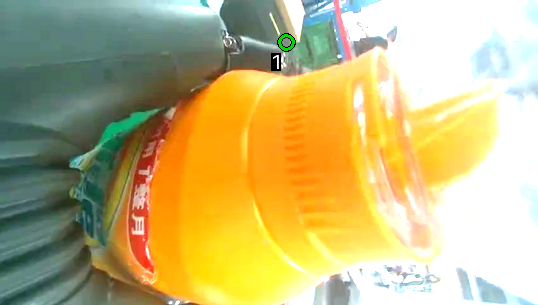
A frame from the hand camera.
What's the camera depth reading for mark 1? It's roughly 845mm from the lens.
